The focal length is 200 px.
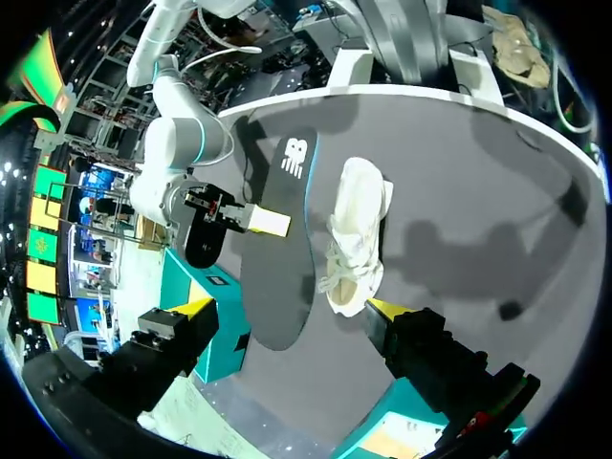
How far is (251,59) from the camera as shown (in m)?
2.24

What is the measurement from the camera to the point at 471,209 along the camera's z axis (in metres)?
0.28

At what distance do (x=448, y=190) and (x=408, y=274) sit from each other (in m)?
0.18

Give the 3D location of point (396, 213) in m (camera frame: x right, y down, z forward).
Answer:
(0.193, -0.030, 0.370)

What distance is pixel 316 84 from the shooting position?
4.579ft

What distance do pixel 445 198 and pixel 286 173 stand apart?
313 millimetres

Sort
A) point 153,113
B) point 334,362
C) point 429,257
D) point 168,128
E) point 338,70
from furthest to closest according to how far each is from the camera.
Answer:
point 153,113 > point 338,70 > point 334,362 > point 429,257 > point 168,128

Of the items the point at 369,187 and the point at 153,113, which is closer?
the point at 369,187

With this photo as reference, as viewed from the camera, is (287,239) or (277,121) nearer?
(287,239)

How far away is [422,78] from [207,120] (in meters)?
0.77

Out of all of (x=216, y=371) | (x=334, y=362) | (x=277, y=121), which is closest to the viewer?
(x=334, y=362)

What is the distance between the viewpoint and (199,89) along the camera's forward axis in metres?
1.90

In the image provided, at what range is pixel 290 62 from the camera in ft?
5.77

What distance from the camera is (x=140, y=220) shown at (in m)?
2.32

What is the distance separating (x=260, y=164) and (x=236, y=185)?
4.47 inches

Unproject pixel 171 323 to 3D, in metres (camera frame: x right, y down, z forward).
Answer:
(-0.050, 0.037, 0.061)

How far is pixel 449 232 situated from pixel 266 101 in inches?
28.79

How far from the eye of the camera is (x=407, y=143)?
1.216 feet

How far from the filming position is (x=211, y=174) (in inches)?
29.49

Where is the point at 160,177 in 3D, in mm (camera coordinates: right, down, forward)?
(-236, -88, 278)

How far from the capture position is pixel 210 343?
400 mm

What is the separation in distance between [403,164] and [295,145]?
26.5cm

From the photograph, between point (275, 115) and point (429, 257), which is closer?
point (429, 257)
